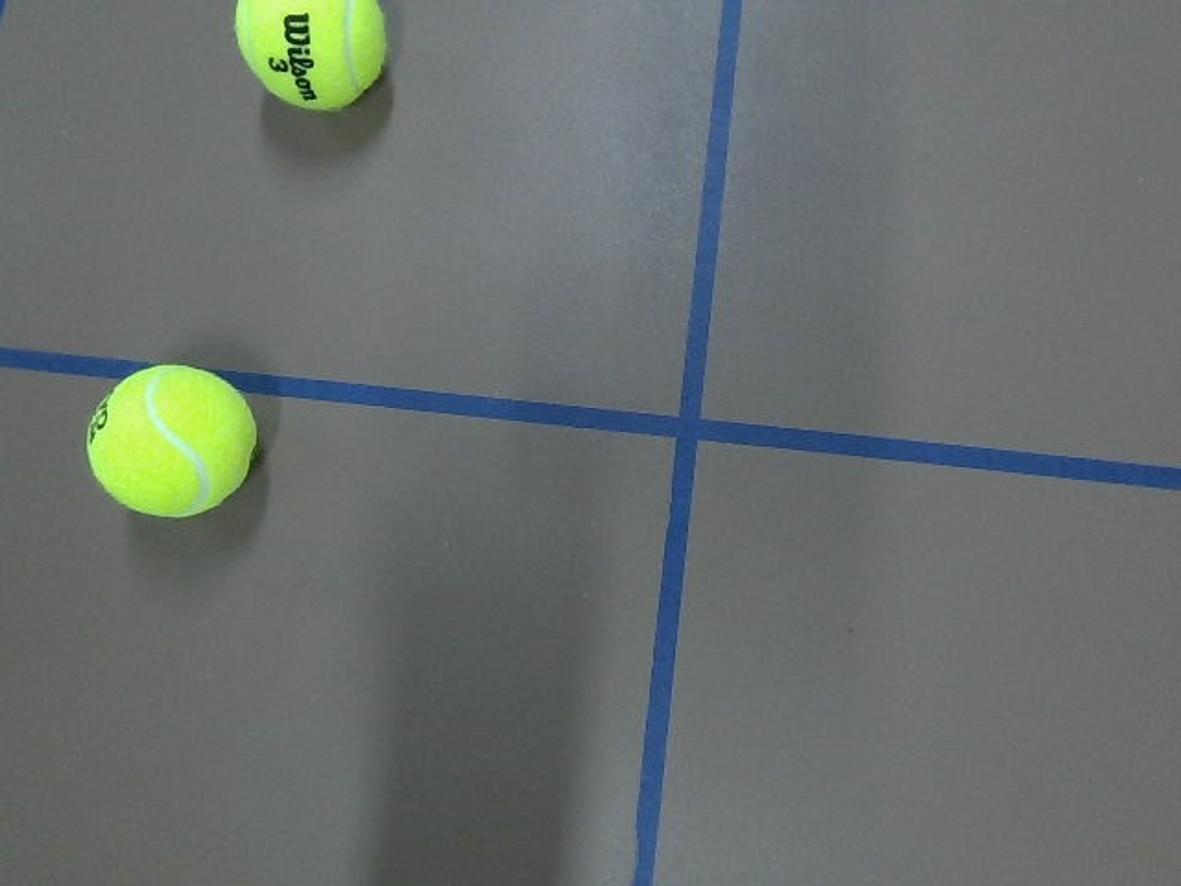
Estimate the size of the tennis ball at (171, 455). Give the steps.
Physical size: about 6.4 cm
Opposite edges: (171, 366), (171, 515)
Apparent size = 515 - 366 = 149 px
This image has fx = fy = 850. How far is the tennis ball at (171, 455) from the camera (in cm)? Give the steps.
Depth = focal length * physical size / apparent size = 850 * 6.4 / 149 = 36.5 cm
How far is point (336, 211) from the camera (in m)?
0.43
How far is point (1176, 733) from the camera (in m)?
0.37
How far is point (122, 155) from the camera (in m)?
0.45
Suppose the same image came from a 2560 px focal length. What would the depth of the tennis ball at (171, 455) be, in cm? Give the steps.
Depth = focal length * physical size / apparent size = 2560 * 6.4 / 149 = 110.0 cm
